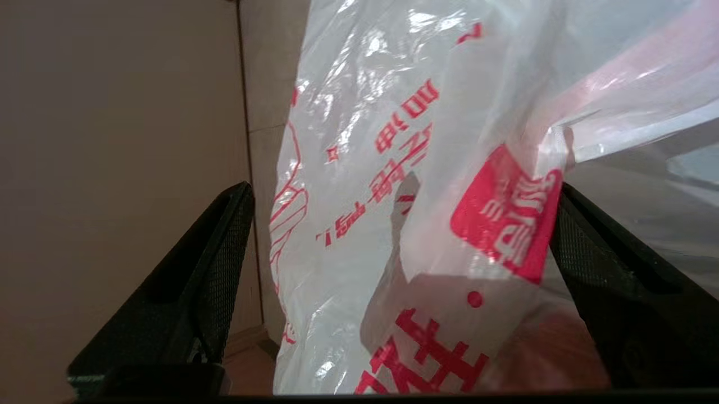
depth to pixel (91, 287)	79.2 cm.
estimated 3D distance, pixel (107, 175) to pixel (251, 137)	32.6 cm.
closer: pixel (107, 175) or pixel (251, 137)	Pixel (107, 175).
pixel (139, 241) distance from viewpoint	83.0 cm.
